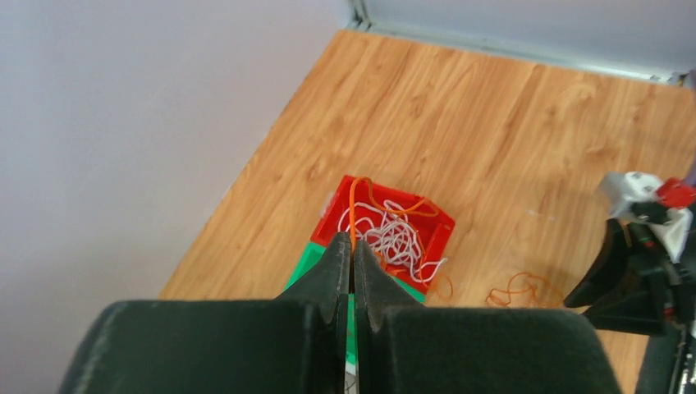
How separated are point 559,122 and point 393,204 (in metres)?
0.319

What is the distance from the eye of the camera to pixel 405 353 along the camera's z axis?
3.2 centimetres

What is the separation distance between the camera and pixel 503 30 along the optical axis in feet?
2.387

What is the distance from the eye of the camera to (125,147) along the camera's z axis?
515 millimetres

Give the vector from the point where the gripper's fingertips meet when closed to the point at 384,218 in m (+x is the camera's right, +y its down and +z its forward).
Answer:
(0.048, 0.010, 0.403)

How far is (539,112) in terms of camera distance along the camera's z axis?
23.86 inches

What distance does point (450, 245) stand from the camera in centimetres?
55.1

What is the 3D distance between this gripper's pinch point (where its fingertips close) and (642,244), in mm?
311

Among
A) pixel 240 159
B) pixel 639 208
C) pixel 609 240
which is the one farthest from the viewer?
pixel 240 159

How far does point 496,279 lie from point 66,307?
2.078ft

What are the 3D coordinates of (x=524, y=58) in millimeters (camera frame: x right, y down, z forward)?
(334, -279, 692)

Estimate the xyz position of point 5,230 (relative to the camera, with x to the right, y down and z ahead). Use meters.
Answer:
(-0.427, 0.036, 0.429)

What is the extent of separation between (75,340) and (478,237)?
0.646m

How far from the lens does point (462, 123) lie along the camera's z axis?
0.638m

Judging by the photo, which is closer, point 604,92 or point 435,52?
point 604,92

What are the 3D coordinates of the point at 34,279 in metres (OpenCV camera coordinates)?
(-0.431, 0.106, 0.472)

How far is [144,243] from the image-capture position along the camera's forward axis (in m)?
0.592

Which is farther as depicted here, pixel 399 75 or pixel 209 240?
pixel 399 75

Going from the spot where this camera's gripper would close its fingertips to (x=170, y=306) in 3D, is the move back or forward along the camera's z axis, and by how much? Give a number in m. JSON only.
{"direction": "back", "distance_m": 0.115}

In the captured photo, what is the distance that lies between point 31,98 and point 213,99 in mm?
250

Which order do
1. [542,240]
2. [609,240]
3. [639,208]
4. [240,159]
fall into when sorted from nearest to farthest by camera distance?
[639,208], [609,240], [542,240], [240,159]

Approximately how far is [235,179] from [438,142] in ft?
1.329

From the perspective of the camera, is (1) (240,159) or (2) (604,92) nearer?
(2) (604,92)

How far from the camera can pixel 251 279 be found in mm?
615

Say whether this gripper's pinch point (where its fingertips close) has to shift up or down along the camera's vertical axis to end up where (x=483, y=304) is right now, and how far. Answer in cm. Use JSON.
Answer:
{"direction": "down", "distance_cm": 12.8}

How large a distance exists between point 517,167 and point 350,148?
296 mm

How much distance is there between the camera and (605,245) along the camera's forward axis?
1.197 ft
